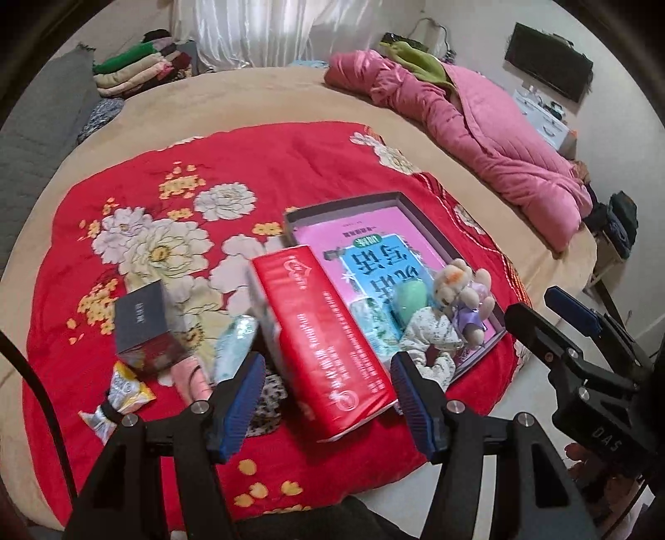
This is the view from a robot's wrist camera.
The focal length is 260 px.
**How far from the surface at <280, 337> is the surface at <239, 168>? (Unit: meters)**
0.402 m.

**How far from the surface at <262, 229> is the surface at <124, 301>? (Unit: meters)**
0.226 m.

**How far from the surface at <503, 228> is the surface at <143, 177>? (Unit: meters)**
0.822 m.

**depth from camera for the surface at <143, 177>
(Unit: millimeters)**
402 mm.

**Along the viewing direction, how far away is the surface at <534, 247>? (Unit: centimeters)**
47.6 cm.

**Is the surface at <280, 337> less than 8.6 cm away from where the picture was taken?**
Nope.

